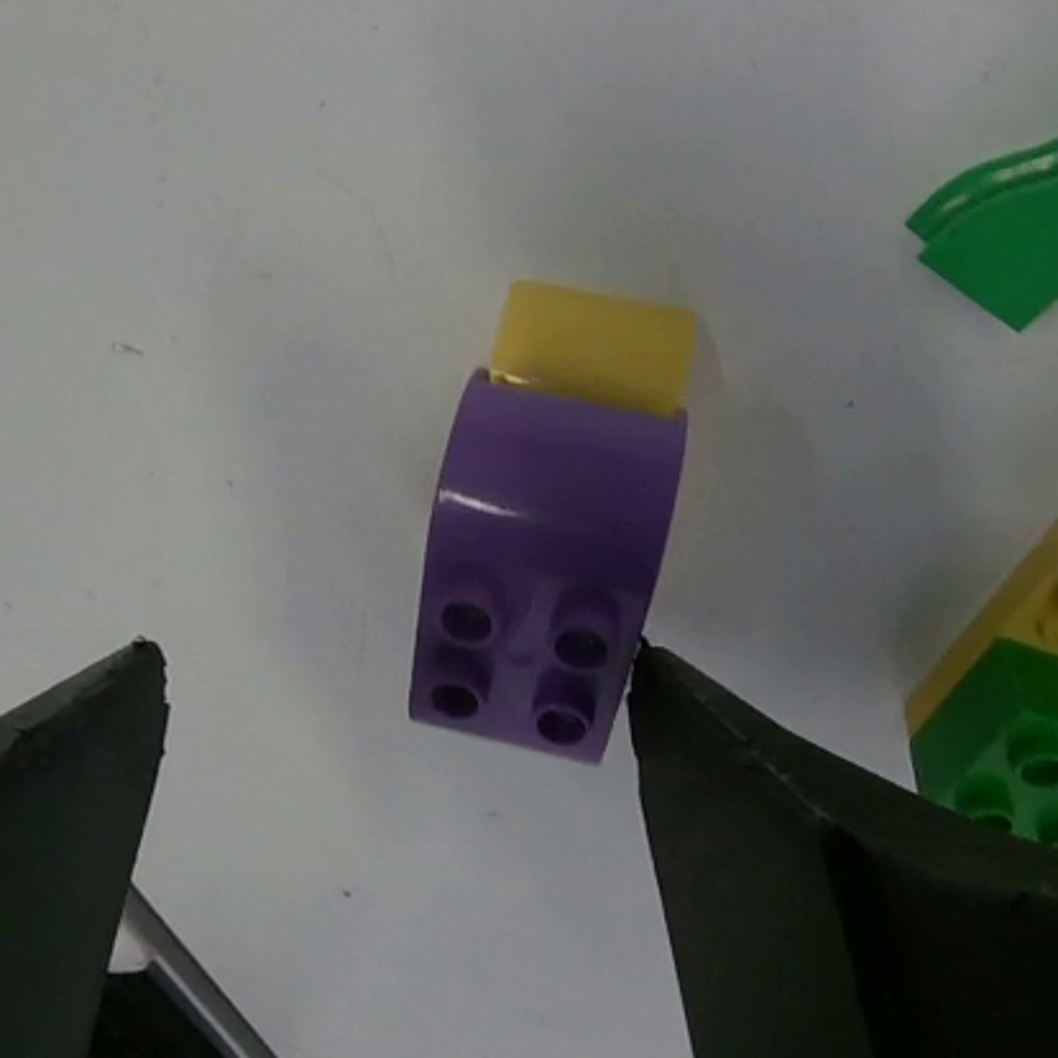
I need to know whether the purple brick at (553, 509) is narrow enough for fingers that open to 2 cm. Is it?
No
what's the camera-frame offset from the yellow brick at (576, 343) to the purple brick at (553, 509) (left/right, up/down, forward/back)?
Left 0.9 cm / down 3.0 cm / back 3.7 cm
